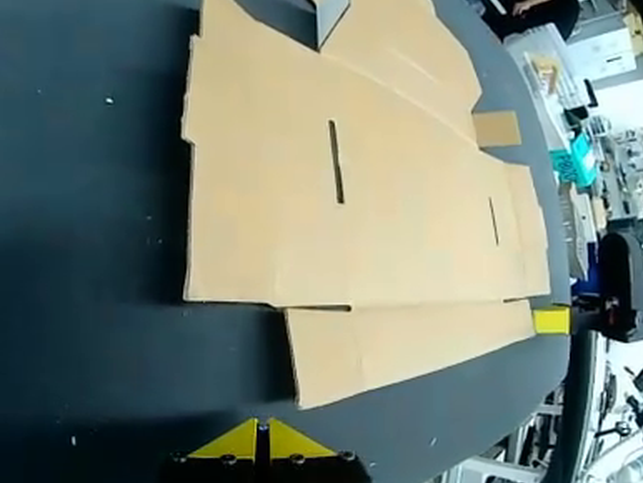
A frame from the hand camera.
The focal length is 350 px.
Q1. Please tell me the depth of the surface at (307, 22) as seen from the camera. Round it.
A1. Looks like 0.18 m.

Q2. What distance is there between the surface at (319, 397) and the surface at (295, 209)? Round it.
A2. 0.07 m or so.

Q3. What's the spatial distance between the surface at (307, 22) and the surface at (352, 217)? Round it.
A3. About 0.12 m apart.

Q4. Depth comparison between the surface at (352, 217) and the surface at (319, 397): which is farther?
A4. The surface at (352, 217).

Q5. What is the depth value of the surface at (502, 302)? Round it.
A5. Estimated at 0.27 m.

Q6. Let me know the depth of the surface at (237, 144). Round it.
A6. 0.12 m from the camera.

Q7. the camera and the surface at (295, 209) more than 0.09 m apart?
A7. Yes

